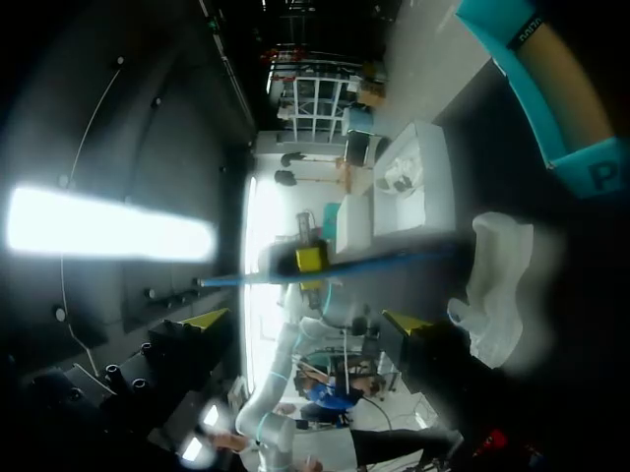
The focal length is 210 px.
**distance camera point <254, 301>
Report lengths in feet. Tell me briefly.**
Point <254, 301> has a depth from the camera of 15.5 ft.

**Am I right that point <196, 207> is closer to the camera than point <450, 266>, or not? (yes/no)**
No.

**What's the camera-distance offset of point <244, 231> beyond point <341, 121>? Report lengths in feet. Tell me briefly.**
Taking point <341, 121> as the reference, point <244, 231> is farther away by 2.1 ft.

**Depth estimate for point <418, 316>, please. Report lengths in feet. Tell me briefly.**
Point <418, 316> has a depth from the camera of 1.8 ft.

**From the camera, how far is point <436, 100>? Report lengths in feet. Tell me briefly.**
In this image, the depth of point <436, 100> is roughly 4.4 ft.

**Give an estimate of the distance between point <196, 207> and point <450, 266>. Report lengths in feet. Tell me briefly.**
The direct distance between point <196, 207> and point <450, 266> works out to 13.6 ft.

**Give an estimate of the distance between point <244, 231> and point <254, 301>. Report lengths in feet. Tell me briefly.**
The distance separating point <244, 231> and point <254, 301> is roughly 5.6 ft.

